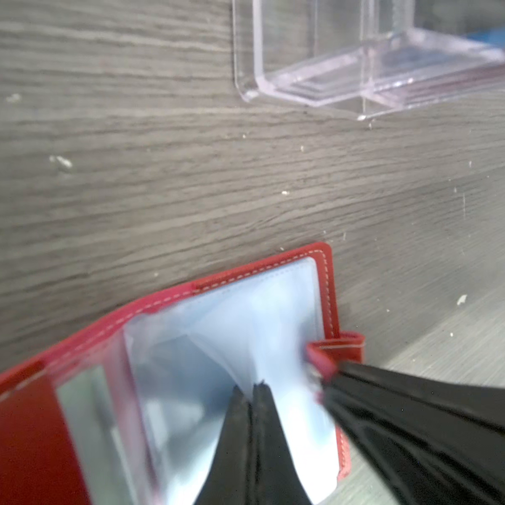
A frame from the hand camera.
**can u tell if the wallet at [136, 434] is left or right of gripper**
left

